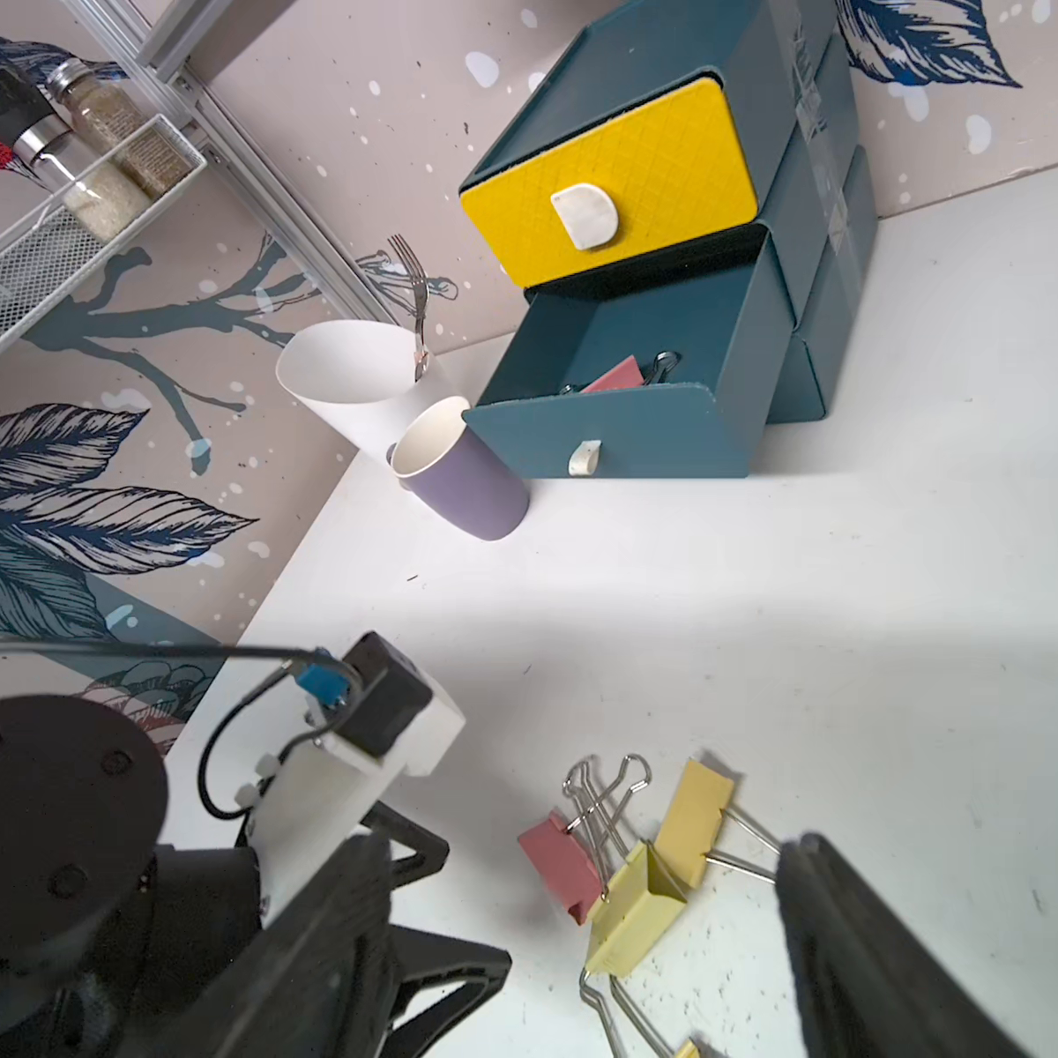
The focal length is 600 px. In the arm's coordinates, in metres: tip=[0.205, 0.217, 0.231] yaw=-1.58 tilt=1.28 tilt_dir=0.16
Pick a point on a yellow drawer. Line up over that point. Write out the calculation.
Yellow drawer: pixel (666, 160)
Where the gripper would land: (851, 1031)
Offset right in the picture: about 0.039 m, ignoring height (the point only appears left of the landing spot because of the viewpoint)
Offset up in the picture: about 0.314 m
Picture right, in the arm's axes = (cos(yaw), sin(yaw)) = (cos(-1.58), sin(-1.58)) = (-0.009, -1.000)
Picture up, in the arm's axes = (-sin(yaw), cos(yaw)) = (1.000, -0.009)
Move = offset right * picture right + offset up * picture up = 0.039 * (-0.009, -1.000) + 0.314 * (1.000, -0.009) = (0.314, -0.042) m
Goal = tip + move = (0.205, 0.217) + (0.314, -0.042) = (0.519, 0.175) m
Distance to move = sqrt(0.314^2 + (-0.042)^2) = 0.317 m
Already lined up (within 0.02 m)? 0.317 >= 0.02, so no
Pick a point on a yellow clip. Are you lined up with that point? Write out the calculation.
Yellow clip: pixel (643, 905)
Where the gripper would land: (851, 1031)
Offset right in the picture: about -0.072 m
Offset up in the picture: about 0.041 m
Picture right, in the arm's axes = (cos(yaw), sin(yaw)) = (cos(-1.58), sin(-1.58)) = (-0.009, -1.000)
Picture up, in the arm's axes = (-sin(yaw), cos(yaw)) = (1.000, -0.009)
Move = offset right * picture right + offset up * picture up = -0.072 * (-0.009, -1.000) + 0.041 * (1.000, -0.009) = (0.042, 0.072) m
Goal = tip + move = (0.205, 0.217) + (0.042, 0.072) = (0.247, 0.289) m
Distance to move = sqrt(0.042^2 + 0.072^2) = 0.083 m
Lined up (within 0.02 m)? 0.083 >= 0.02, so no
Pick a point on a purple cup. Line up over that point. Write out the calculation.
Purple cup: pixel (449, 468)
Where the gripper would land: (851, 1031)
Offset right in the picture: about -0.188 m
Offset up in the picture: about 0.319 m
Picture right, in the arm's axes = (cos(yaw), sin(yaw)) = (cos(-1.58), sin(-1.58)) = (-0.009, -1.000)
Picture up, in the arm's axes = (-sin(yaw), cos(yaw)) = (1.000, -0.009)
Move = offset right * picture right + offset up * picture up = -0.188 * (-0.009, -1.000) + 0.319 * (1.000, -0.009) = (0.321, 0.185) m
Goal = tip + move = (0.205, 0.217) + (0.321, 0.185) = (0.526, 0.402) m
Distance to move = sqrt(0.321^2 + 0.185^2) = 0.370 m
Already lined up (within 0.02 m)? 0.370 >= 0.02, so no
